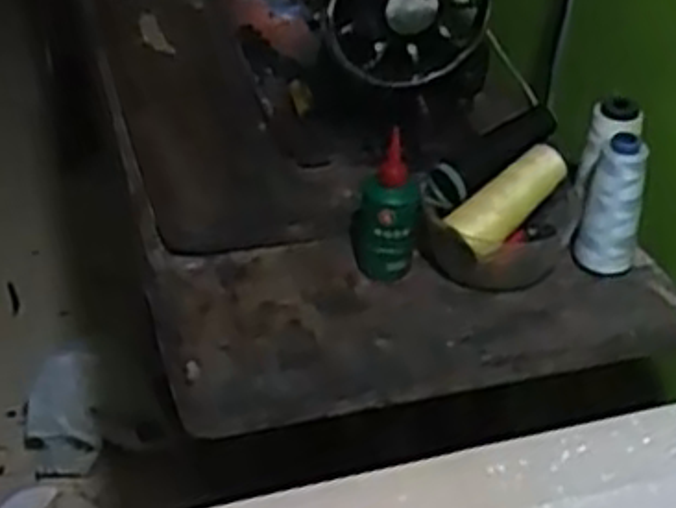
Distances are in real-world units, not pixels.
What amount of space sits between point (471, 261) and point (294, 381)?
6.29 inches

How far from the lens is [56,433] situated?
158.2 cm

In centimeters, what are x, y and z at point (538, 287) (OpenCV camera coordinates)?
(15.3, 2.6, 86.7)

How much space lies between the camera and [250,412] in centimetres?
75.1

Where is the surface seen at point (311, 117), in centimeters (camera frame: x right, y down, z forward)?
(-2.3, -11.5, 95.6)

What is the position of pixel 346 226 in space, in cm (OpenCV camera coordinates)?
(0.7, -2.2, 90.1)

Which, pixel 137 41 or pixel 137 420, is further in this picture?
pixel 137 420

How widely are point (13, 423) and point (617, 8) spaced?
3.545 ft

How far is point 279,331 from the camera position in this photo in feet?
2.670

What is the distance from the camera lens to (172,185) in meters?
0.927

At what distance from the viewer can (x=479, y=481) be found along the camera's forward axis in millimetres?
688

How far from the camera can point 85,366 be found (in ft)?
5.122

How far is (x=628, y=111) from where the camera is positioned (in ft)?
2.762

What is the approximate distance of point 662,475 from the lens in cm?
69.5

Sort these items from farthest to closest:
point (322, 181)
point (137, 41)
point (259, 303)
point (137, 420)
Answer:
1. point (137, 420)
2. point (137, 41)
3. point (322, 181)
4. point (259, 303)

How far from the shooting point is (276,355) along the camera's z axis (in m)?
0.787

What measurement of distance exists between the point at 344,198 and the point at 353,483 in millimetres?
293

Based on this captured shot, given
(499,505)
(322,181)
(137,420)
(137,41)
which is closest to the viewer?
(499,505)

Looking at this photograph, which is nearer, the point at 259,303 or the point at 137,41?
the point at 259,303

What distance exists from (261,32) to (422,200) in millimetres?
365

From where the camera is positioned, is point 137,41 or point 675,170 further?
point 137,41

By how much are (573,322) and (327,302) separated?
0.179 metres

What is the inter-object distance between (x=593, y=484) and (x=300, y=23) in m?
0.590
